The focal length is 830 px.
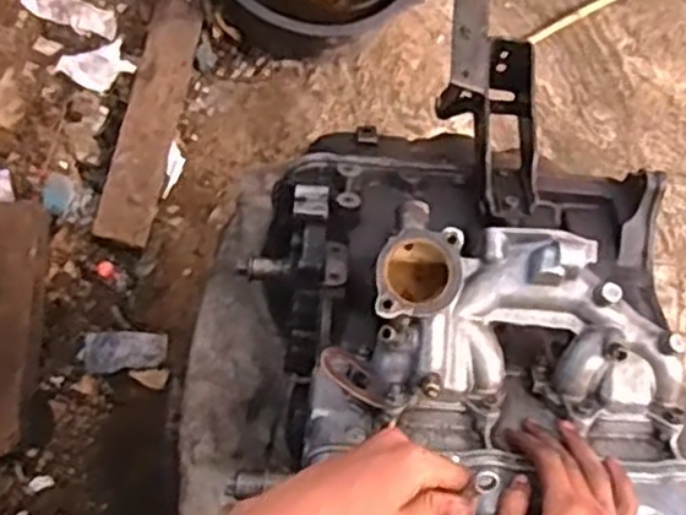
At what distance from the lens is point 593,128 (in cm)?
166.9

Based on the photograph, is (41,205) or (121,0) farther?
(121,0)

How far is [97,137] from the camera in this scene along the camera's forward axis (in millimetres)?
1537

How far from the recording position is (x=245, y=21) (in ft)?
5.42

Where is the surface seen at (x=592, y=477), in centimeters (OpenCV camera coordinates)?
(17.3, 15.3, 56.6)

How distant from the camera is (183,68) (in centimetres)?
162.6

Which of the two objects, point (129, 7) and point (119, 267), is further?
point (129, 7)

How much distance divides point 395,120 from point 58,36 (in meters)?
0.67

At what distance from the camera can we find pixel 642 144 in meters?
1.66

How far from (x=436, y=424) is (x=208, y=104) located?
1154mm

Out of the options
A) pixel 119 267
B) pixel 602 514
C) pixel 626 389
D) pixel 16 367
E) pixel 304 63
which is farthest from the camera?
pixel 304 63

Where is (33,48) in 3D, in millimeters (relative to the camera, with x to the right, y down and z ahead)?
(-577, -389, 1590)

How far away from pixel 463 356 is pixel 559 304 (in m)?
0.08

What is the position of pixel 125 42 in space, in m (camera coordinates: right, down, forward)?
(-0.419, -0.414, 1.639)

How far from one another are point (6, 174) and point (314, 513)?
3.899 ft

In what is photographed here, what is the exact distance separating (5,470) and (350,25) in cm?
99.1

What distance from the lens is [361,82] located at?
1.68 m

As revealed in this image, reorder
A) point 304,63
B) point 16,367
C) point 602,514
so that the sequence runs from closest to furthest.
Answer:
1. point 602,514
2. point 16,367
3. point 304,63

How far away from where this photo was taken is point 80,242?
1.48m

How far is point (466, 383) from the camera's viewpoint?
61.4 centimetres

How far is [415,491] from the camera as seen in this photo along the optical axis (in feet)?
1.59

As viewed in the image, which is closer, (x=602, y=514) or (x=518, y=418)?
(x=602, y=514)

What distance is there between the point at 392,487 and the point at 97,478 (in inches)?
40.22
